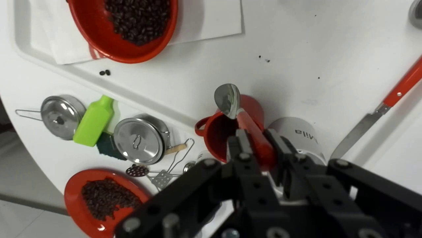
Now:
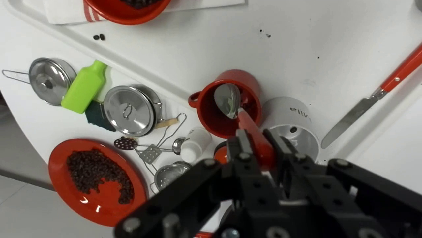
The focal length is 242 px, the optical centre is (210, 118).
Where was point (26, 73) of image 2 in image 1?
[38, 111]
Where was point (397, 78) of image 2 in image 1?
[399, 93]
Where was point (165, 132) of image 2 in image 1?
[174, 157]
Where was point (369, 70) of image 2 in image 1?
[370, 86]
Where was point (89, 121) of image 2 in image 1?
[100, 152]
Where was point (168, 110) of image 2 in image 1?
[176, 137]
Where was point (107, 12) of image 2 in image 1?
[111, 52]
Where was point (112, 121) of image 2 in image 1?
[123, 152]
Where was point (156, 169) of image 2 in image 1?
hidden
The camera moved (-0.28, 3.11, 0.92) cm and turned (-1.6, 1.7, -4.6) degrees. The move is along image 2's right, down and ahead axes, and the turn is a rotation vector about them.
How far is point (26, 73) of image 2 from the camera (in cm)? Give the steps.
Same point in image 1: (38, 111)
Lens distortion: small
With the camera's turn undone = (38, 111) rotated by (1.6, -1.7, 4.6) degrees = (28, 90)
Shift in y = 90 - 73 = 17 px
Pixels from centre = 90 - 118 = -28 px
Depth = (focal length × move down - pixels from centre × move ahead) / shift = (242 × 3.11 - (-28) × 0.92) / 17 = (752.62 - (-25.76)) / 17 = 778.38 / 17 = 45.8 cm
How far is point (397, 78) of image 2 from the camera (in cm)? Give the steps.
Same point in image 1: (399, 93)
Lens distortion: small
With the camera's turn undone = (399, 93) rotated by (1.6, -1.7, 4.6) degrees = (390, 101)
Shift in y = 101 - 78 = 23 px
Pixels from centre = 101 - 118 = -17 px
Depth = (focal length × move down - pixels from centre × move ahead) / shift = (242 × 3.11 - (-17) × 0.92) / 23 = (752.62 - (-15.64)) / 23 = 768.26 / 23 = 33.4 cm
